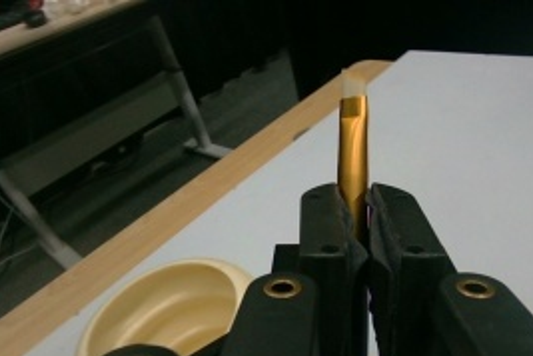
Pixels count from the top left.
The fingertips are 7.0 inches off the work surface.
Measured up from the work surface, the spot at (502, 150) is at 0.0 inches.
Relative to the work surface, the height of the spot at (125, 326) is 3.0 inches.
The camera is 9.9 inches above the work surface.
